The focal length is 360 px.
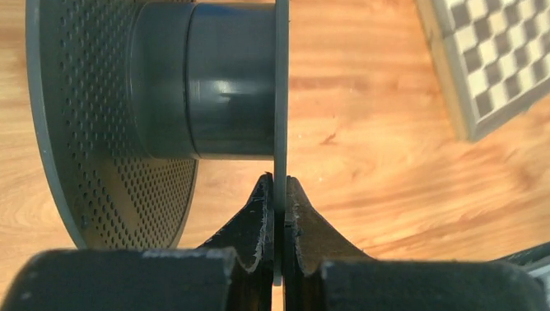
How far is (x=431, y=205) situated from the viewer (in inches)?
18.23

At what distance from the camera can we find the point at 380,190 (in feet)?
1.41

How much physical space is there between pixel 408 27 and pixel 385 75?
0.226 ft

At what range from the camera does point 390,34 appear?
1.358 ft

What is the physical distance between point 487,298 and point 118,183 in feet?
0.44

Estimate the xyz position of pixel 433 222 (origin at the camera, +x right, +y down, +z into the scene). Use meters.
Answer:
(0.209, 0.088, 0.467)

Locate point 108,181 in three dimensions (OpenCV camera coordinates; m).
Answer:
(-0.062, 0.010, 0.133)

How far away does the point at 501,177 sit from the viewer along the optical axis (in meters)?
0.51

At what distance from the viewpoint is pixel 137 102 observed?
0.14 m

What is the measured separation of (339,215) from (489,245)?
270 mm

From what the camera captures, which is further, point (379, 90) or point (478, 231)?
point (478, 231)

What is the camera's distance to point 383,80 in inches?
16.39

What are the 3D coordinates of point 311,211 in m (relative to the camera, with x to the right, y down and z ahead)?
(0.011, 0.016, 0.105)

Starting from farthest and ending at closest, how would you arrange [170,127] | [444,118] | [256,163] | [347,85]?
[444,118] > [347,85] > [256,163] > [170,127]

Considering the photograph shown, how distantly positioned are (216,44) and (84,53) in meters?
0.05

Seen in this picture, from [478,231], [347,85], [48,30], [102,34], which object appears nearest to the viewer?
[48,30]

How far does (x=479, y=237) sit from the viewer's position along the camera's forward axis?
0.51m

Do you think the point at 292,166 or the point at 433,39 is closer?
the point at 292,166

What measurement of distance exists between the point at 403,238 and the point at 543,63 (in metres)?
0.32

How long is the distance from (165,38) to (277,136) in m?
0.07

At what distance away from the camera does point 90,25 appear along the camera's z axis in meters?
0.12

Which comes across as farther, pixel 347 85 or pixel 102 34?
pixel 347 85

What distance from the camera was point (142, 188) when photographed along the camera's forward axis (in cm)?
15.8
